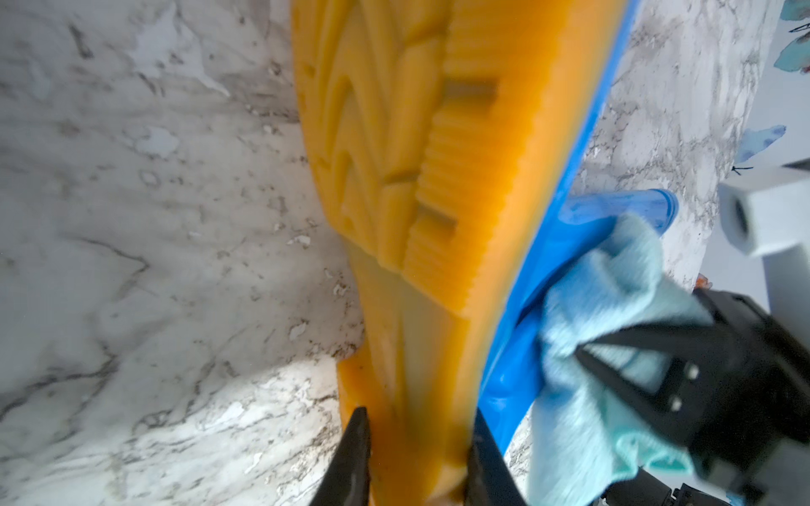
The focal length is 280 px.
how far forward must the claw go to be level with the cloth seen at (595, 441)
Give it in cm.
roughly 3.8 centimetres
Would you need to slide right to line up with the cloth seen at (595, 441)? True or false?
true
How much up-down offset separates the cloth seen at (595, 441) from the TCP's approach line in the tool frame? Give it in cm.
down by 7.4 centimetres
